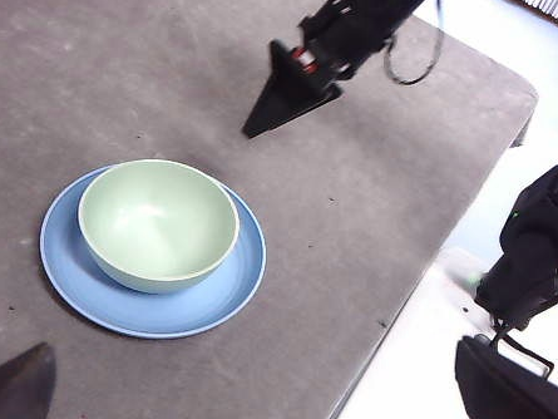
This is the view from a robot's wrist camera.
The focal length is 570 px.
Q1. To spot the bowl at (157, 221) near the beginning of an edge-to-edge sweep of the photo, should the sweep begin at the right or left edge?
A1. left

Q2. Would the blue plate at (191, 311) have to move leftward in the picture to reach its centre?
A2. no

